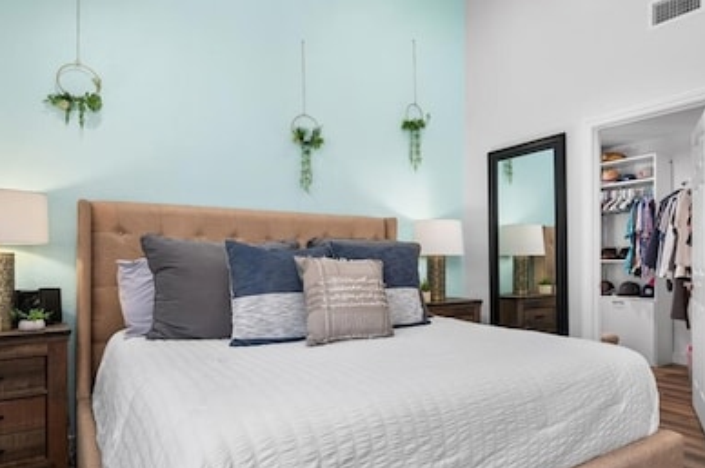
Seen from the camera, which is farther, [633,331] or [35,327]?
[633,331]

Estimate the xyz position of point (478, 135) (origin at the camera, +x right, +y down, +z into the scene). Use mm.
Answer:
(1097, -841, 4329)

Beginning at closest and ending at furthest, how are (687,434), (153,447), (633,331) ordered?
(153,447)
(687,434)
(633,331)

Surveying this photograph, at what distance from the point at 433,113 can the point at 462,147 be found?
42cm

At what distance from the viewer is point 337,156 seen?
153 inches

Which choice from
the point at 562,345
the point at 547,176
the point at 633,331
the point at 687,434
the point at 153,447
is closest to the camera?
the point at 153,447

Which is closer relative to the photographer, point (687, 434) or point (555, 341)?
point (555, 341)

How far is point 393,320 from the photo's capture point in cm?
269

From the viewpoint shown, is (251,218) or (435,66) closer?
(251,218)

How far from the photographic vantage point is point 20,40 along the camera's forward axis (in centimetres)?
309

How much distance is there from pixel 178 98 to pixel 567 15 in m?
2.67

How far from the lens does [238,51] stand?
358 centimetres

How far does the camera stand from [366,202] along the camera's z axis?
13.0 ft

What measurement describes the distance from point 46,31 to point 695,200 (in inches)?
161

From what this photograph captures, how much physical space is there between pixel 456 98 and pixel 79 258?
3.06 metres

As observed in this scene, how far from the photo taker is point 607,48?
3.24m

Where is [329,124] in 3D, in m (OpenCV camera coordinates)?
(-0.14, -0.79, 3.85)

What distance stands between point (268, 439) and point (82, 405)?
6.18 feet

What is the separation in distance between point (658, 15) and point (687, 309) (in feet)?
8.09

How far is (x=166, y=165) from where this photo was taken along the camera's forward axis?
3355 mm

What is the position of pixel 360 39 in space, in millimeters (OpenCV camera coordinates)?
(91, -1461, 3975)

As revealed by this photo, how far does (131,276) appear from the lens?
279 centimetres

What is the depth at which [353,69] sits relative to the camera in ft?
12.9
